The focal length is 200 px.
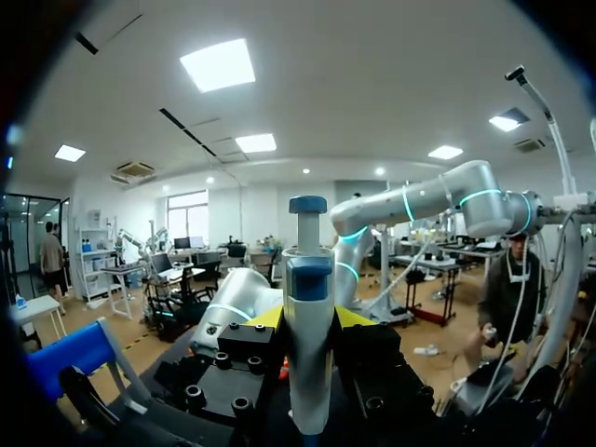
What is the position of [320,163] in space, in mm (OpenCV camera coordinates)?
(288, -1461, 3975)

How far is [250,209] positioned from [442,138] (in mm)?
4796

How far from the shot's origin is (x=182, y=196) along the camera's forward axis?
5.262 meters

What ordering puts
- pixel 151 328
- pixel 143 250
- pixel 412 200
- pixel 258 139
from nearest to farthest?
pixel 412 200 → pixel 151 328 → pixel 143 250 → pixel 258 139

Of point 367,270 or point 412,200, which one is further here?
point 367,270

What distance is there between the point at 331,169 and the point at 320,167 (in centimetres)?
31.5

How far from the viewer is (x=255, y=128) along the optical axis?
2.504 metres

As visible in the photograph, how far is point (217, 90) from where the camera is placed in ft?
4.876

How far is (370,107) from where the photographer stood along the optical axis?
2.051m

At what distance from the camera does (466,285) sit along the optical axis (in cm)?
271.0

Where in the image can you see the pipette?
(307, 382)

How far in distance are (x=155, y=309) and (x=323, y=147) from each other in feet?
12.316

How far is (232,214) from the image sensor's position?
5202 millimetres

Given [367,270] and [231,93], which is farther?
[367,270]

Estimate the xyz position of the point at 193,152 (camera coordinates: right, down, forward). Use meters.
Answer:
(-1.995, -1.416, 2.844)

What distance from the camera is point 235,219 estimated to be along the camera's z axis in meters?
5.200

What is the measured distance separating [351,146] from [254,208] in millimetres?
3020

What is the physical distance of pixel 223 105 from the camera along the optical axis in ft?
5.851
